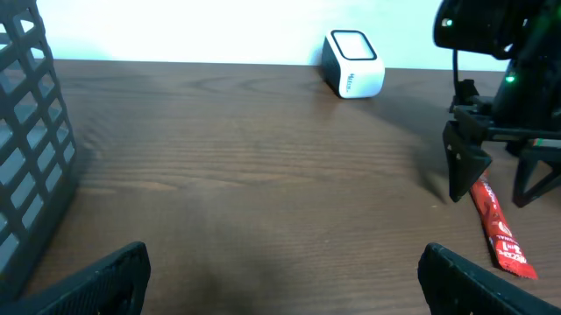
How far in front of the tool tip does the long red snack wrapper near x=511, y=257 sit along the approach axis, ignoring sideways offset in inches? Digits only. 5.3
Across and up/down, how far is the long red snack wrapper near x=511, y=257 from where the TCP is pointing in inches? 8.8 right, 5.4 down
